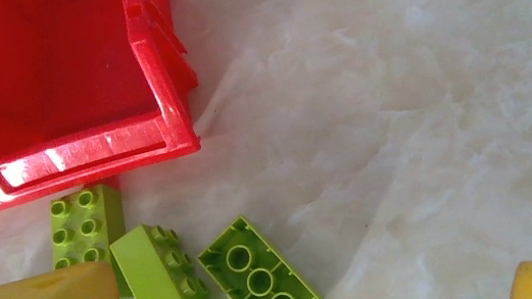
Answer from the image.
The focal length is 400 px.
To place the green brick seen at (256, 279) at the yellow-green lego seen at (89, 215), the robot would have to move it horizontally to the left in the image.
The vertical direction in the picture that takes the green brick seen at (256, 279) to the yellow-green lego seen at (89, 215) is up.
